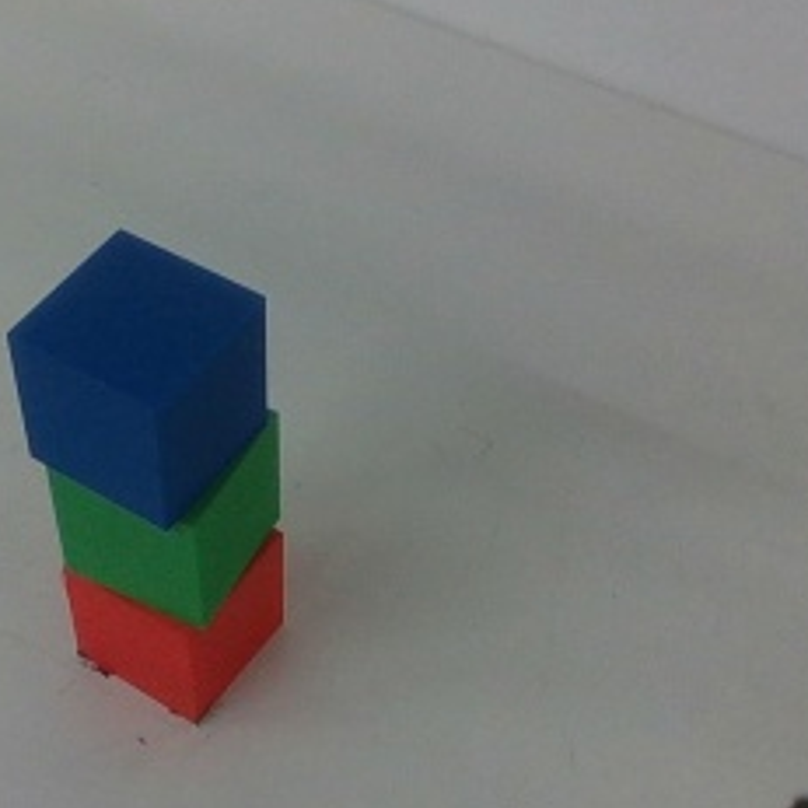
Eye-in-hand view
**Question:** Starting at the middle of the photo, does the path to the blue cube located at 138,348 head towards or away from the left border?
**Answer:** Towards.

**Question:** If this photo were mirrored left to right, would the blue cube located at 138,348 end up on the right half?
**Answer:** Yes.

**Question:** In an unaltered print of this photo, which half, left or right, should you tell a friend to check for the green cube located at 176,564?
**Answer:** Left.

